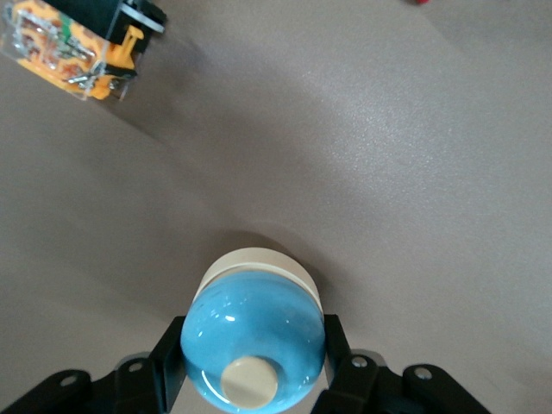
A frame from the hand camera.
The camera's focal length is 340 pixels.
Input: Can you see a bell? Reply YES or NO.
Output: YES
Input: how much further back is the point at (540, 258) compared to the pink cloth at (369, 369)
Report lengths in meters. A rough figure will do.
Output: Not found
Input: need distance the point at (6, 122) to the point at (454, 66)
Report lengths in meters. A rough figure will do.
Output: 0.20 m
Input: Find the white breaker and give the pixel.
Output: Not found
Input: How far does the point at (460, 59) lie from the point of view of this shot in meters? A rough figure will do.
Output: 0.14 m
